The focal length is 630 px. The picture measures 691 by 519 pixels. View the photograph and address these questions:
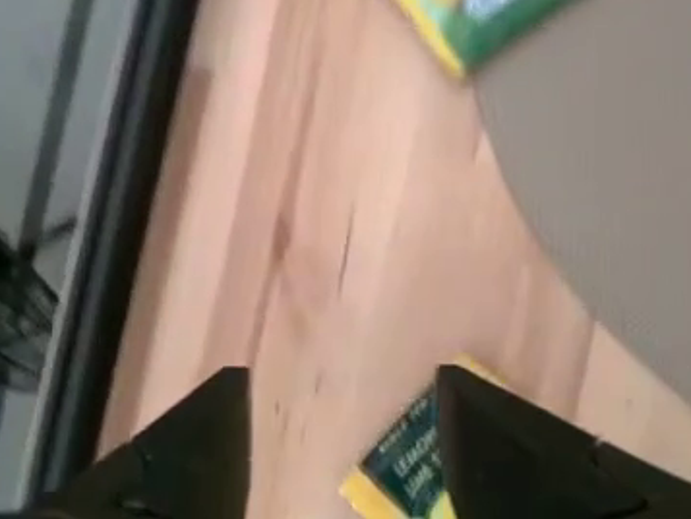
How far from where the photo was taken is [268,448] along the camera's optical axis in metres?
0.23

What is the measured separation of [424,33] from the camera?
227 millimetres

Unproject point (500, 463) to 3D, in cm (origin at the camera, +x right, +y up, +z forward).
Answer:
(2.0, -2.6, 8.1)

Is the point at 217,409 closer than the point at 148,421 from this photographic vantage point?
Yes

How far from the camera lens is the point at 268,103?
0.25m

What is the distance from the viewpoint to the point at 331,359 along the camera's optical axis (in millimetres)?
227

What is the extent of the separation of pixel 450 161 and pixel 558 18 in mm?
57

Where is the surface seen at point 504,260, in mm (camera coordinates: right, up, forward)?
(51, -1, 211)

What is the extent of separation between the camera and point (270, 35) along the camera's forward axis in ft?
0.84

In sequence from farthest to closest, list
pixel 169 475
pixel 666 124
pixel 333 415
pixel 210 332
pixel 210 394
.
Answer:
pixel 210 332
pixel 333 415
pixel 666 124
pixel 210 394
pixel 169 475

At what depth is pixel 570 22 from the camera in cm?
21.4

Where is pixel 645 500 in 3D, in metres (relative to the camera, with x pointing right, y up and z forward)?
(0.029, -0.024, 0.062)

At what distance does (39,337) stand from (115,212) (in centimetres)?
84.1

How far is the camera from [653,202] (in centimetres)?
19.7

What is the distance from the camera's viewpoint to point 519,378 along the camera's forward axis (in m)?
0.20

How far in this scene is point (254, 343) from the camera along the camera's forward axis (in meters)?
0.24

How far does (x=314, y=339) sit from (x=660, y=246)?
116 mm

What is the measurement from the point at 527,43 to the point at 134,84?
15.5cm

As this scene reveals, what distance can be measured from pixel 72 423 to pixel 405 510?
5.54 inches

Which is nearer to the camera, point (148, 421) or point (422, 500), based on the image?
point (422, 500)

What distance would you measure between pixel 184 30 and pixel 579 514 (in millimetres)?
257

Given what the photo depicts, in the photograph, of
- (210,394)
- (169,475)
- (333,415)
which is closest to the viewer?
(169,475)
